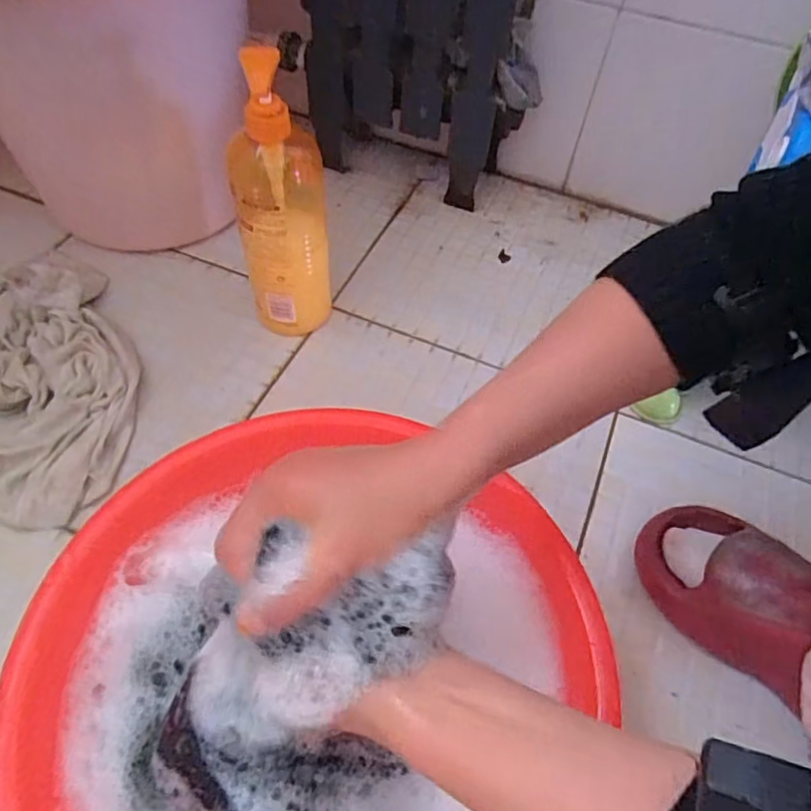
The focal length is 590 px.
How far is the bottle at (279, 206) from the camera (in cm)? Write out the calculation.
Endpoints: (254, 43), (302, 336)
Actual size ≈ 26.7 cm
Size in pixels = √((302 − 254)² + (336 − 43)²) = 297 px
Distance from the camera = focal length × actual size ÷ size in pixels = 590 × 26.7 ÷ 297 = 53.0 cm
